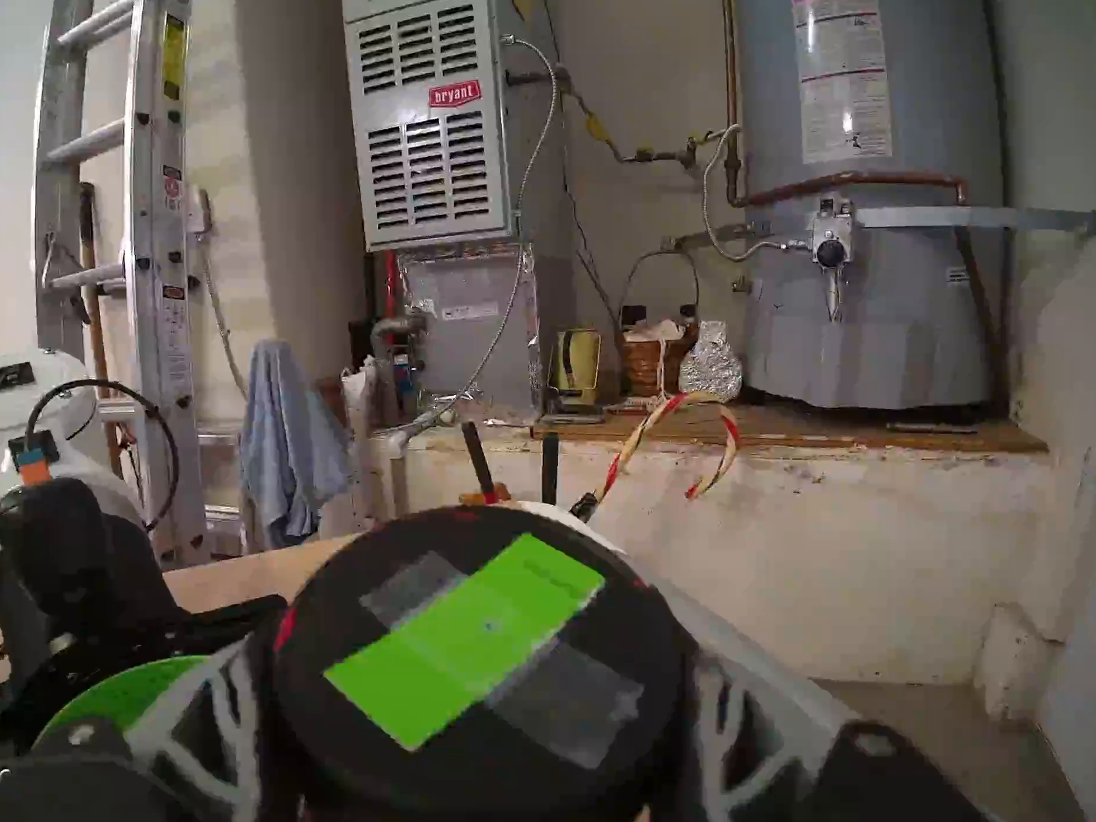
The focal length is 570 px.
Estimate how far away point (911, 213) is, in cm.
99.5
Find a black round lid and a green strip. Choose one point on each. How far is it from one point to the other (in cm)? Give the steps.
Black round lid: pixel (512, 782), depth ~ 7.3 cm
Green strip: pixel (418, 677), depth ~ 8.8 cm
Gap across the image ~ 1.6 cm
Depth gap = 8.8 - 7.3 = 1.5 cm
Total distance = sqrt(gap across the image**2 + depth gap**2) = sqrt(1.6**2 + 1.5**2) = 2.2 cm
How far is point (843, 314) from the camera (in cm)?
112.6
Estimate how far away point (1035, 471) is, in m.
0.989
